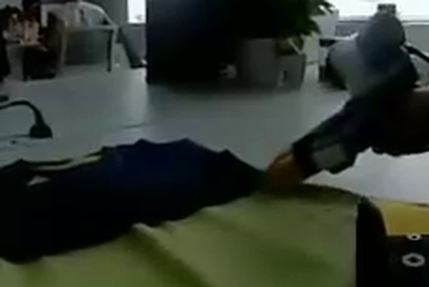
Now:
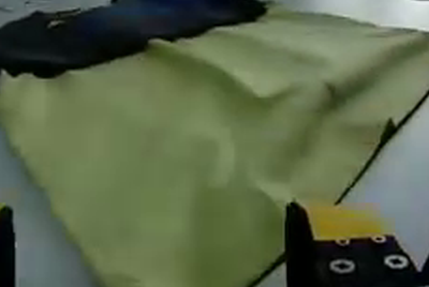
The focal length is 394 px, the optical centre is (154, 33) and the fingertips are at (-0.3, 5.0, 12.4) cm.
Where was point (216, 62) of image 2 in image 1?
[200, 269]
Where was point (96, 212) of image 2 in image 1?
out of view
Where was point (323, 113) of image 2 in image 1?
out of view
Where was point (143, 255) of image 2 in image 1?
out of view
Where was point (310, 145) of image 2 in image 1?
out of view
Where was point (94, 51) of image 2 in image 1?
[73, 233]
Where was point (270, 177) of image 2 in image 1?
out of view
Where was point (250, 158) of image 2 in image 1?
out of view
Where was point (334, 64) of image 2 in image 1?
[325, 283]
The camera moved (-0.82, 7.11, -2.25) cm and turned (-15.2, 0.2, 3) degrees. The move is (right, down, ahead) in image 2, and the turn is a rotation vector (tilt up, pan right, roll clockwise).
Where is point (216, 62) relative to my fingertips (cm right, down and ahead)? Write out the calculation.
Match in image 1: (200, 269)
Lens distortion: too large to triangulate
Estimated depth ≈ 29.4 cm
Right of the camera = (x - centre x) · depth / focal length = (216 - 154) · 29.4 / 394 = 4.6 cm
Down from the camera = (y - centre y) · depth / focal length = (62 - 33) · 29.4 / 394 = 2.2 cm
Offset = (right, down, depth) - fingertips = (4.6, 2.2, 29.4) - (-0.3, 5.0, 12.4) = (4.9, -2.8, 17.0) cm
Between the fingers? no
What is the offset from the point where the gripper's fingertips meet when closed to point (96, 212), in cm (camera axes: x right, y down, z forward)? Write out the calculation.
Match in image 1: out of view, so can't triangulate
Estimated depth ≈ 15.8 cm
Right of the camera ≈ -2.5 cm
Down from the camera ≈ 7.8 cm
Offset = (right, down, depth) - fingertips = (-2.5, 7.8, 15.8) - (-0.3, 5.0, 12.4) = (-2.2, 2.8, 3.4) cm
Between the fingers? no
